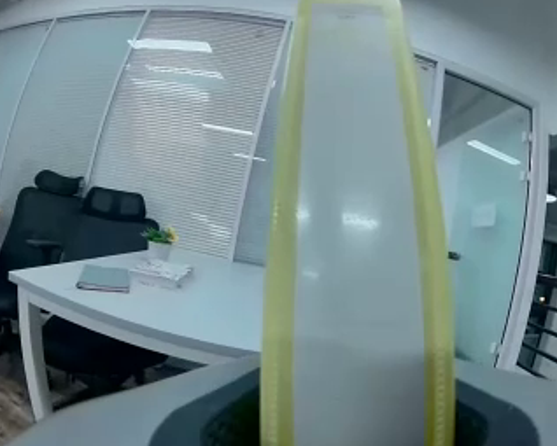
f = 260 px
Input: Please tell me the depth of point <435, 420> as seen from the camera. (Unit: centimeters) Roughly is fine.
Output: 5 centimeters
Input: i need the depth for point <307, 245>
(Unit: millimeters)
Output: 73 millimeters
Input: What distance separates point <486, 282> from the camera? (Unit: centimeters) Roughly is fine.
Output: 174 centimeters
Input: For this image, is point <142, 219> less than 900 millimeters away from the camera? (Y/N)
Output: N
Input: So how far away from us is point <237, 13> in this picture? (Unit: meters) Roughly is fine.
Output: 1.56 meters
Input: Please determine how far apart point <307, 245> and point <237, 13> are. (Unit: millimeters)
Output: 2101 millimeters
